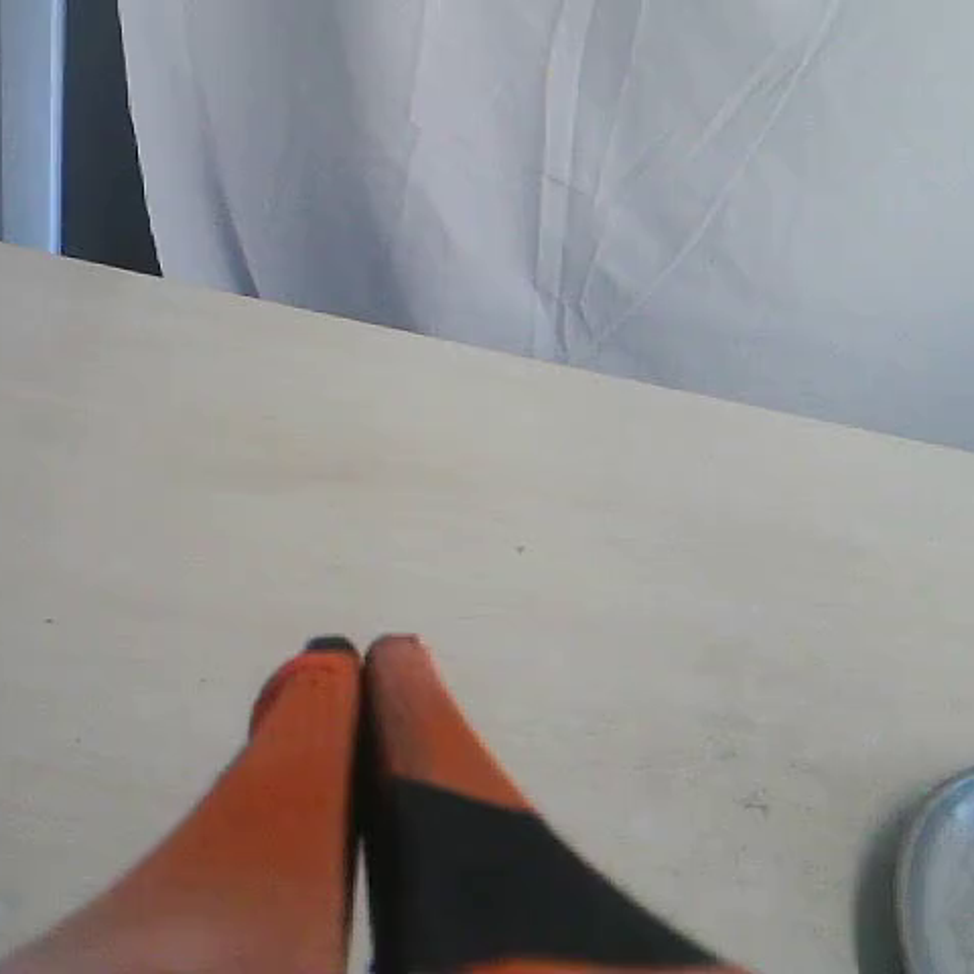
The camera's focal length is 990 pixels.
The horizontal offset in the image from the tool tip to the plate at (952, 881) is 198 mm to the right.
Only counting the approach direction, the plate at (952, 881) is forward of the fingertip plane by 164 mm.
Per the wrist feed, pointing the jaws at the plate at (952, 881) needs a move down.
